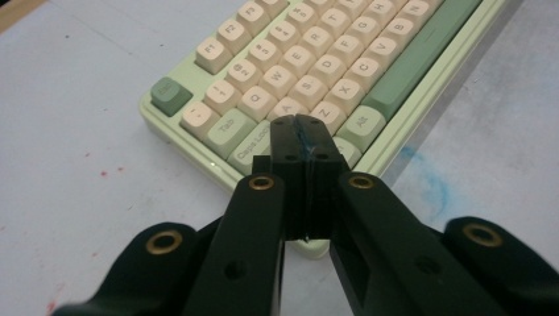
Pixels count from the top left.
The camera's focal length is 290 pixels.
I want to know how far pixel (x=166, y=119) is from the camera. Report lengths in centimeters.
17.0 cm.
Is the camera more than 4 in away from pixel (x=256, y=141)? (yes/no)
Yes.
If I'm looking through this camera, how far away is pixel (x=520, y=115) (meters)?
0.167 m, roughly.
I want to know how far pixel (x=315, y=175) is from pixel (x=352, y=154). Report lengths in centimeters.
Looks like 6.3 cm.
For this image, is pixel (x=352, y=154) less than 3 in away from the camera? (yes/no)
No.
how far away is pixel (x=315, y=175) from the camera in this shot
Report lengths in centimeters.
8.5 cm or so.
